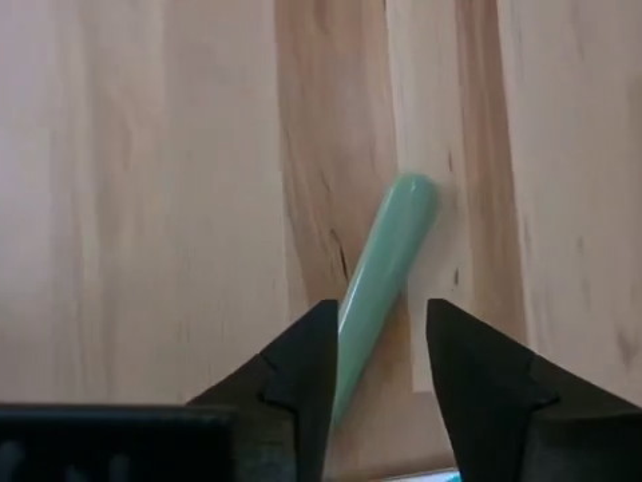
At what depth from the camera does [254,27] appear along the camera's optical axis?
16.7cm

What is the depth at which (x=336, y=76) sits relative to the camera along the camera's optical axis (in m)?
0.164

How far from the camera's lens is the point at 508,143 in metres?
0.159

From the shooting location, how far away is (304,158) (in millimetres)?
163

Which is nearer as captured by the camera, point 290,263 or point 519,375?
point 519,375

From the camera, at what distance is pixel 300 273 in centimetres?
15.9

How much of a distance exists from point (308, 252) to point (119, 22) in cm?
11.4

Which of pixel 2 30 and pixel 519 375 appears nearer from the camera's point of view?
pixel 519 375

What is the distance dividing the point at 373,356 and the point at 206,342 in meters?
0.061

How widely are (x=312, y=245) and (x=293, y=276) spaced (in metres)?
0.013

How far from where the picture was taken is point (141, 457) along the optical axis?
35 mm

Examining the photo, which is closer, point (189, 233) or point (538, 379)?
point (538, 379)

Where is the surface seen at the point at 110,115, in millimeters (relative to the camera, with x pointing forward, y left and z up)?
(167, 79, 47)

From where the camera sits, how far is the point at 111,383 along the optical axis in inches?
6.28

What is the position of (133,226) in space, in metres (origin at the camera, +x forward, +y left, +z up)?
(0.164, 0.069, 0.005)

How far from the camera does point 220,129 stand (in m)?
0.165

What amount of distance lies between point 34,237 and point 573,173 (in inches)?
7.95

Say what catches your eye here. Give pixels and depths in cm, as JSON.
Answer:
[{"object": "green-handled knife", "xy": [373, 284], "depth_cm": 15.4}]
